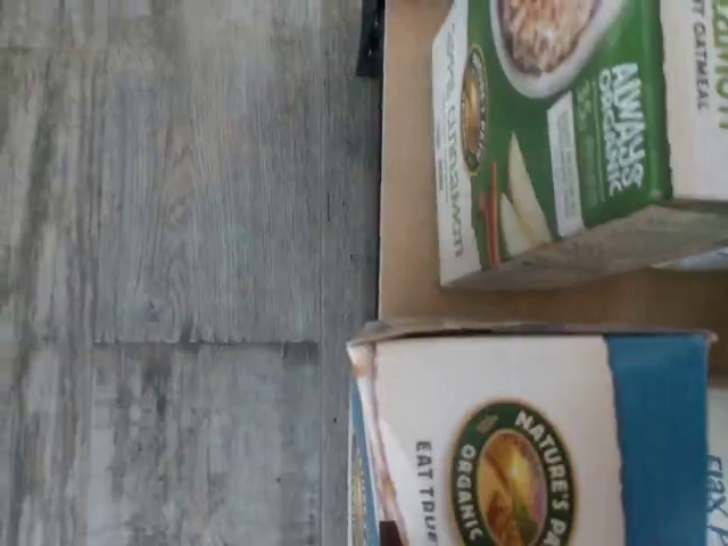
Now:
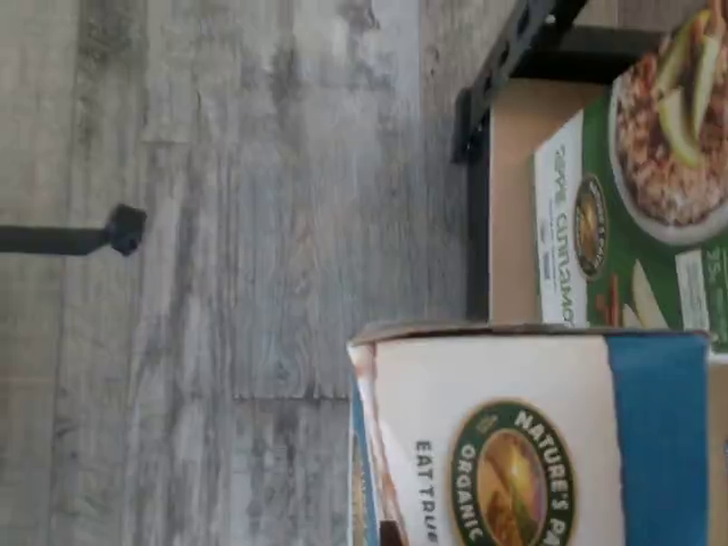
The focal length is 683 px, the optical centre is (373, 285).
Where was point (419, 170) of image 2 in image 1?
[318, 83]
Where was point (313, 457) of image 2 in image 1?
[188, 410]
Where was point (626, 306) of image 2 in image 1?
[503, 196]
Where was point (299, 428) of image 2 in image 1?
[172, 376]
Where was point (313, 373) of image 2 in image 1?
[190, 314]
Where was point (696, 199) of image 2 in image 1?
[567, 24]
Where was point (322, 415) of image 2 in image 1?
[200, 362]
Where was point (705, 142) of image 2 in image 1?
out of view
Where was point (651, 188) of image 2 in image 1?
[525, 32]
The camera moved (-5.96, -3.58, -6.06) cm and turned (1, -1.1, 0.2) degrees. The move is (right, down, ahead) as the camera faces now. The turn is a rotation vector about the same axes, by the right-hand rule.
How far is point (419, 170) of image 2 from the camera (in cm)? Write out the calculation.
Match in image 1: (318, 83)
Lens distortion: small
With the camera's turn undone = (318, 83) rotated by (-1, 1.1, -0.2) degrees = (331, 96)
Disparity in x = 331 - 419 = -88 px
Pixels from centre = 331 - 373 = -42 px
Depth = (focal length · move right - pixels from centre · move ahead) / disparity = (683 · (-5.96) - (-42) · (-6.06)) / (-88) = (-4070.68 - 254.52) / (-88) = -4325.2 / (-88) = 49.1 cm
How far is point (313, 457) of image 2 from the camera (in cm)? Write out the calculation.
Match in image 1: (188, 410)
Lens distortion: small
With the camera's turn undone = (188, 410) rotated by (-1, 1.1, -0.2) degrees = (202, 422)
Disparity in x = 202 - 313 = -111 px
Pixels from centre = 202 - 373 = -171 px
Depth = (focal length · move right - pixels from centre · move ahead) / disparity = (683 · (-5.96) - (-171) · (-6.06)) / (-111) = (-4070.68 - 1036.26) / (-111) = -5106.94 / (-111) = 46.0 cm
